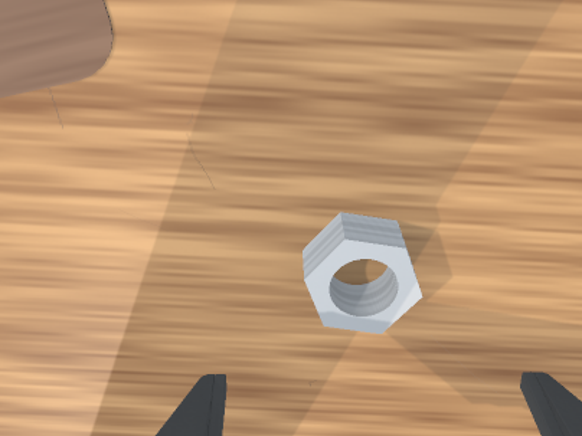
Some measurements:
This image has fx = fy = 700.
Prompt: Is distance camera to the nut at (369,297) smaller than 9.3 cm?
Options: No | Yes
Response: No

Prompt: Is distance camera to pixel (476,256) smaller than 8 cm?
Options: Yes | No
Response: No

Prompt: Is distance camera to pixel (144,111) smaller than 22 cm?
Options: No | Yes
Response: Yes

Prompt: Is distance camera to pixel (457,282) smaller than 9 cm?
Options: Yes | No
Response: No

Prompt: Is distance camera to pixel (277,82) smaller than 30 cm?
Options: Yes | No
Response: Yes

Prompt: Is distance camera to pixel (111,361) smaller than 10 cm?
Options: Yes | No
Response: No

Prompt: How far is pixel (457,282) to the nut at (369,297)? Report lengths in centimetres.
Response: 2.5 cm

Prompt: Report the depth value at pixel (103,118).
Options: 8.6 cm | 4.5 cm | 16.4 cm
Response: 16.4 cm

